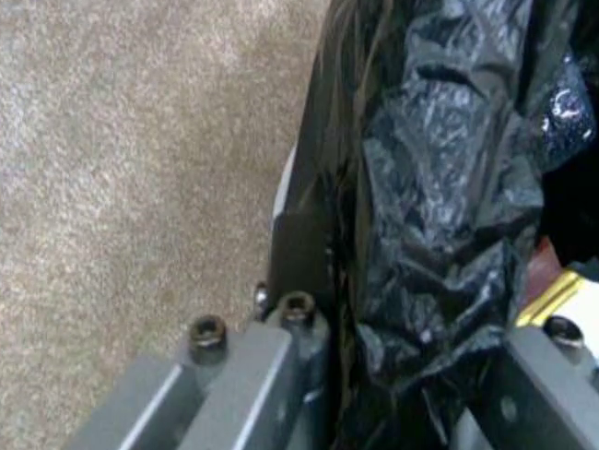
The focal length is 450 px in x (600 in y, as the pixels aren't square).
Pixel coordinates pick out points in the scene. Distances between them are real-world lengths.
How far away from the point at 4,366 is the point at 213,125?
0.542ft

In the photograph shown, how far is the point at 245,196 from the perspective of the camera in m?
0.320

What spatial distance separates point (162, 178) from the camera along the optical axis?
0.298 metres

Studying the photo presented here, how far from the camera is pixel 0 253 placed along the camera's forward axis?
26.2cm

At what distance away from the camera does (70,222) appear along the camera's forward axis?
27.8 cm

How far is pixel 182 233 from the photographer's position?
30.5 cm

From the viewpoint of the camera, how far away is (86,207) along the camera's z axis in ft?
0.922

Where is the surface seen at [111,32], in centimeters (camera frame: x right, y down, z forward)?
(-11.7, -9.0, 28.0)

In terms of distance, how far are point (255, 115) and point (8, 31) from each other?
0.151 metres

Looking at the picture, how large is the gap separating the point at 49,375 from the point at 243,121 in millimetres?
171

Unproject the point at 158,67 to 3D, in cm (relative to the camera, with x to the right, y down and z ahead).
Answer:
(-9.2, -7.7, 29.2)

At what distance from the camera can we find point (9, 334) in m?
0.267

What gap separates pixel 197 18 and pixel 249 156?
7.7 cm

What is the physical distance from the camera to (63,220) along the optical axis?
276mm

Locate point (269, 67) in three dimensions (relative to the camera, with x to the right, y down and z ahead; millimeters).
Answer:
(-21, -85, 321)

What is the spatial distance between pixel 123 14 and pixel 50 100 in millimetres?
59

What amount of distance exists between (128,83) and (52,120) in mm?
47

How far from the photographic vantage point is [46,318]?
0.275m
